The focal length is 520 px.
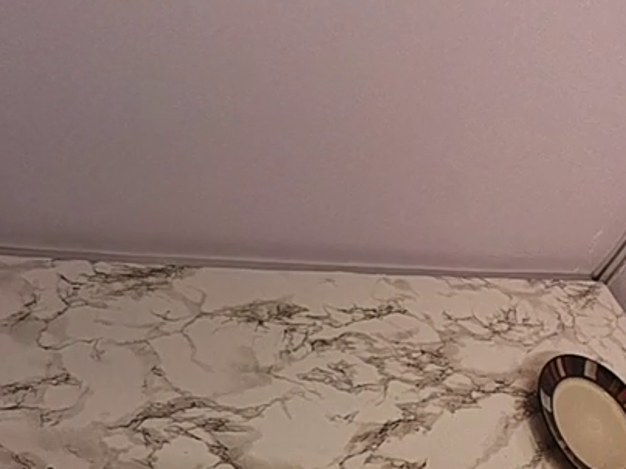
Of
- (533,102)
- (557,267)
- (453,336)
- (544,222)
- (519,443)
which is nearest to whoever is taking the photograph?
(519,443)

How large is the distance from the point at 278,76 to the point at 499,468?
0.483 metres

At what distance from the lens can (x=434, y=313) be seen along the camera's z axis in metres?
0.690

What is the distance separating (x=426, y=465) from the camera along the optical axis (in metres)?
0.498

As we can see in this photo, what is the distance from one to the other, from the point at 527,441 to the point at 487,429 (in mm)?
62

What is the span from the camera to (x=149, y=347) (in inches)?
19.61

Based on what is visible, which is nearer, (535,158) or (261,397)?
(261,397)

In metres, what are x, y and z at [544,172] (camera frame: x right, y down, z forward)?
(0.341, -0.090, 0.716)

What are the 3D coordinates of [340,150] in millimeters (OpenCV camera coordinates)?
(31, -94, 587)

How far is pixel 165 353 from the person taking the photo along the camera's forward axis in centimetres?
49.9

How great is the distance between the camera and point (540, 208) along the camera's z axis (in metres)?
0.765

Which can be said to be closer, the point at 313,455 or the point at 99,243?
the point at 313,455

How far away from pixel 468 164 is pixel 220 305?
1.182ft

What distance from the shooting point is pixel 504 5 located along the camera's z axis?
20.26 inches

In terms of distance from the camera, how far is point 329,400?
1.725ft

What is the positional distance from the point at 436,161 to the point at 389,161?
2.59 inches

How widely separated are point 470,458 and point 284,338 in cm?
24.8

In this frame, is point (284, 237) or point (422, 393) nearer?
point (422, 393)

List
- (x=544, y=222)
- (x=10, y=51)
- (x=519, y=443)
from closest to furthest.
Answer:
1. (x=10, y=51)
2. (x=519, y=443)
3. (x=544, y=222)

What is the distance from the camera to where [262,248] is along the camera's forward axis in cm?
65.2

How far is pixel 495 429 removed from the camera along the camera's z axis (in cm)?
56.3

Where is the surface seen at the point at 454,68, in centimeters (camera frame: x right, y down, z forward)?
(16.1, -18.5, 55.5)

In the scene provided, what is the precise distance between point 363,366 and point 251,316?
138 millimetres
